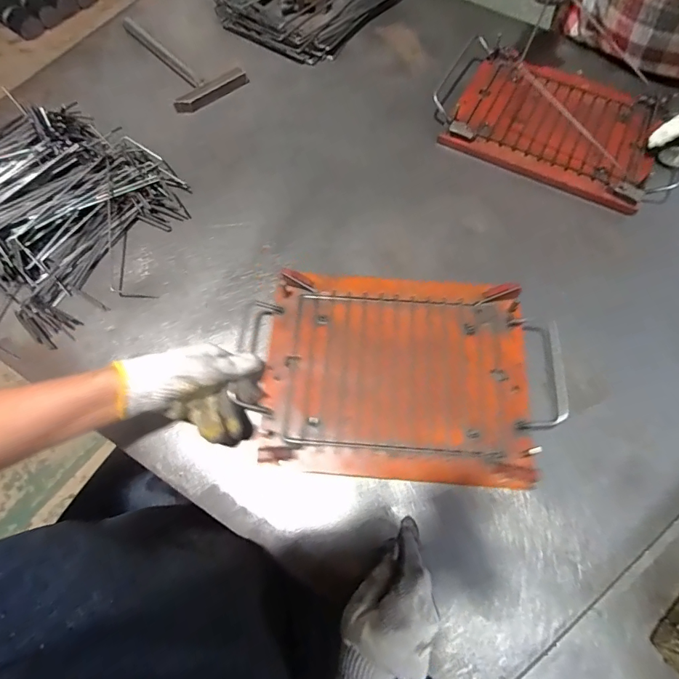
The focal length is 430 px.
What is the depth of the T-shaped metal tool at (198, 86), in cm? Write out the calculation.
Edge pixels: (122, 24), (249, 80)
True size across the view: about 23.8 cm
Size in pixels = sqrt((249 - 122)^2 + (80 - 24)^2) = 139 px
Depth = focal length * true size / size in pixels = 430 * 23.8 / 139 = 73.6 cm
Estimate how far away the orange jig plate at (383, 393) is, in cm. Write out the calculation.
Edge pixels: (237, 347), (563, 367)
True size across the view: about 38.2 cm
Size in pixels = sqrt((563 - 237)^2 + (367 - 347)^2) = 327 px
Depth = focal length * true size / size in pixels = 430 * 38.2 / 327 = 50.2 cm
